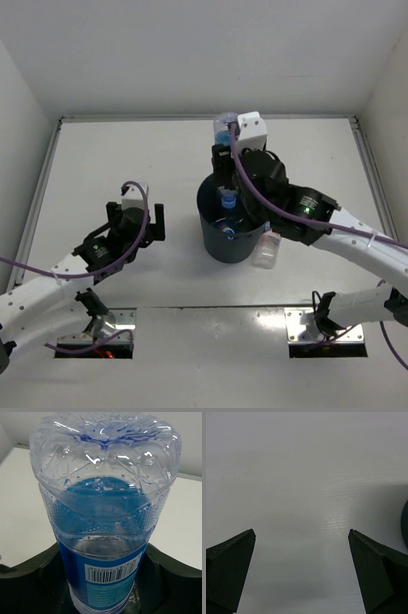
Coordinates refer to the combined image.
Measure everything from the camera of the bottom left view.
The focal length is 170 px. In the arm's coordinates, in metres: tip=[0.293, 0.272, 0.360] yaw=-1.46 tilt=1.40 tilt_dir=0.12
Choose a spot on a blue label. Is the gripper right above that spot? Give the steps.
Blue label: at (105, 572)
Spot straight below the gripper: (109, 590)
Offset right in the image: about 0.006 m, ignoring height (the point only appears left of the landing spot because of the viewpoint)
Offset up in the image: about -0.039 m, ignoring height (the point only appears above the landing spot because of the viewpoint)
Image right, in the arm's axes = (cos(yaw), sin(yaw)) = (cos(-1.46), sin(-1.46)) = (0.111, -0.994)
Image up, in the arm's axes = (-sin(yaw), cos(yaw)) = (0.994, 0.111)
Move = offset right * image right + offset up * image up = 0.006 * (0.111, -0.994) + (-0.039) * (0.994, 0.111) = (-0.038, -0.010) m
Goal = tip + move = (0.293, 0.272) + (-0.038, -0.010) = (0.255, 0.262) m
Length of the move = sqrt((-0.038)^2 + (-0.010)^2) = 0.039 m
Lined up (within 0.02 m)? 0.039 >= 0.02, so no
